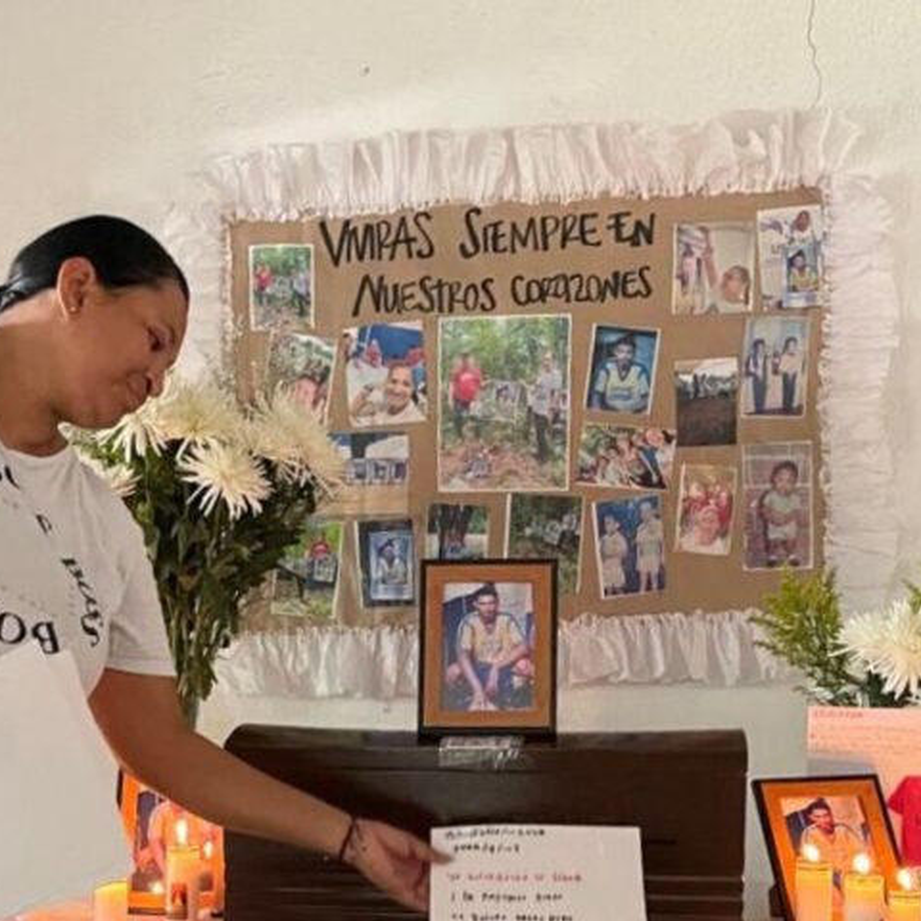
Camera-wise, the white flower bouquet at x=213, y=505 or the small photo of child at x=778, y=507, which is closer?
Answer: I'd say the white flower bouquet.
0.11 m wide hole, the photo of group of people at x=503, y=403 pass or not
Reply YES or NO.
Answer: NO.
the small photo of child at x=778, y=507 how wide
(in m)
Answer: My estimate is 0.1 m.
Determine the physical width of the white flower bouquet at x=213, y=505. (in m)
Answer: Around 0.3 m, I'd say.
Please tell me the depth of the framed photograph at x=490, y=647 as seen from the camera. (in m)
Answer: Estimated at 2.0 m.
